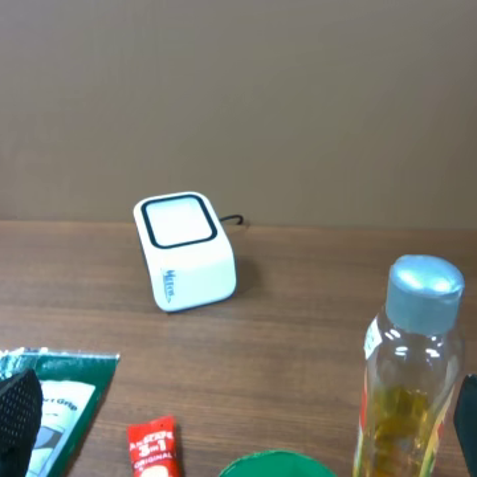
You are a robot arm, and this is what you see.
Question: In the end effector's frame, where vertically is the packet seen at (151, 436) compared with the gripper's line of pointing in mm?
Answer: down: 176

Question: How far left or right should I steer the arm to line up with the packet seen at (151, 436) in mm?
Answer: left: 68

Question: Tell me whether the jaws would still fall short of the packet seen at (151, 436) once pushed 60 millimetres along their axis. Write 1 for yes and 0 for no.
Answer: 1

